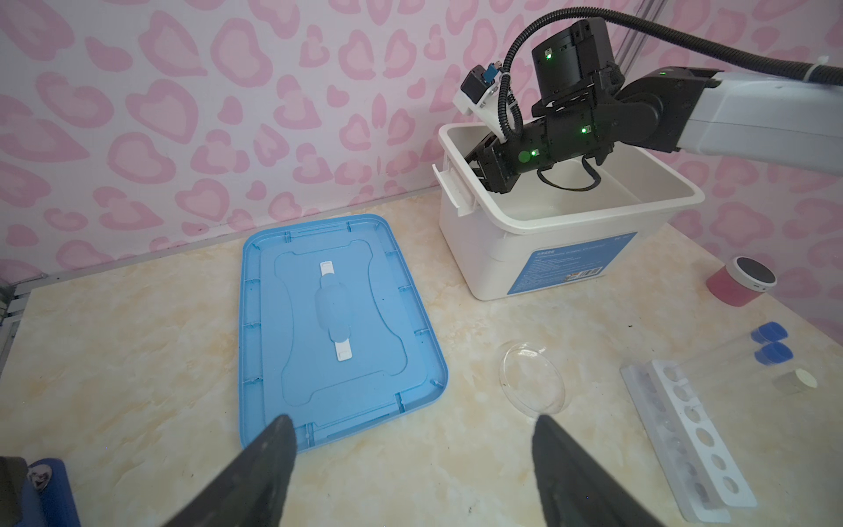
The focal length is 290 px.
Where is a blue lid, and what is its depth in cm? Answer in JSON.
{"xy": [344, 365], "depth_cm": 38.0}
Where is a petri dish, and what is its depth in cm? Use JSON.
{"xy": [531, 377], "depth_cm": 39.7}
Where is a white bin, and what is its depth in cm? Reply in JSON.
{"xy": [540, 236], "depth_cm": 35.4}
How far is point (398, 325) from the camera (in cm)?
42.1
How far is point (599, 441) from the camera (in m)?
0.355
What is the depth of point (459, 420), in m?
0.356
